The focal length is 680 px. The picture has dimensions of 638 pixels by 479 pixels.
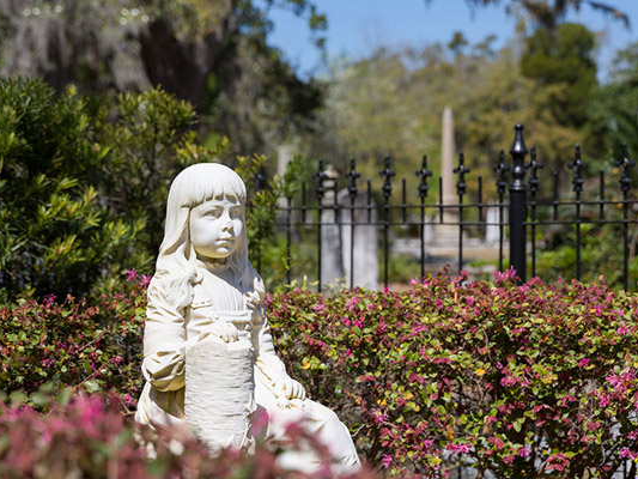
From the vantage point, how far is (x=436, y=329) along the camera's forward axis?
3.70m

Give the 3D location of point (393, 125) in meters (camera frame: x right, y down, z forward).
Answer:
(3.18, -4.89, 28.87)

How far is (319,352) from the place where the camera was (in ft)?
12.6

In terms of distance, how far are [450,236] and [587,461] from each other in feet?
76.7

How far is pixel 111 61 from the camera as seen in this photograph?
40.2 feet

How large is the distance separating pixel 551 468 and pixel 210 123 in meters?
13.9

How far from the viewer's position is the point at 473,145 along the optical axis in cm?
3530

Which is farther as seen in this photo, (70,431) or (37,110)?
(37,110)

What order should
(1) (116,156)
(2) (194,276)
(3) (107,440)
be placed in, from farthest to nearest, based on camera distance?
(1) (116,156)
(2) (194,276)
(3) (107,440)

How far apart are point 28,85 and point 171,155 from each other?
1.31 metres

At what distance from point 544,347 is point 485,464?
72 centimetres

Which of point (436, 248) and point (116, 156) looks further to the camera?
point (436, 248)

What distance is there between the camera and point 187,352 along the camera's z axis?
2.60 m

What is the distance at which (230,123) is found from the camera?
1562 cm

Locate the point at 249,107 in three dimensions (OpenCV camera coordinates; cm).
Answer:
(-149, -285, 1466)

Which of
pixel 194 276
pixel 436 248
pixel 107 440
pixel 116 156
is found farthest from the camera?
pixel 436 248

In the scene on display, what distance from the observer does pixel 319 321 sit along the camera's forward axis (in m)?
3.85

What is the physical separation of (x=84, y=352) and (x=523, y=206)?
329 centimetres

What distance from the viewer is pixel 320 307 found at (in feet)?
12.8

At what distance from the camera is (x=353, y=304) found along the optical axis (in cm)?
381

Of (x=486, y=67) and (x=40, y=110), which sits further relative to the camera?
(x=486, y=67)

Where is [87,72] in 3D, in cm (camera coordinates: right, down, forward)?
(-503, -364, 1493)

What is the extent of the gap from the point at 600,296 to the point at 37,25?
32.7 ft
